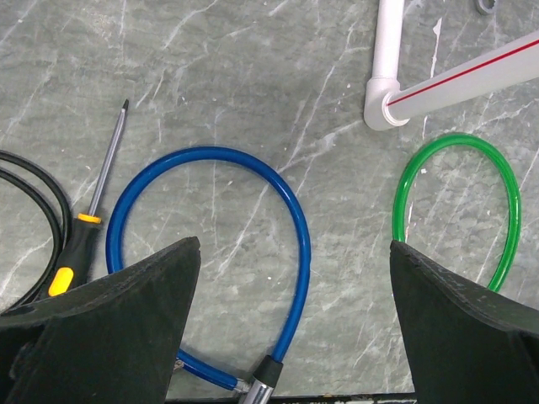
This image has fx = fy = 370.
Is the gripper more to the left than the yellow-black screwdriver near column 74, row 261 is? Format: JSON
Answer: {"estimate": false}
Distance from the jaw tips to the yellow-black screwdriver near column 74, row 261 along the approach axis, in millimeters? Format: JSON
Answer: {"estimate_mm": 58}
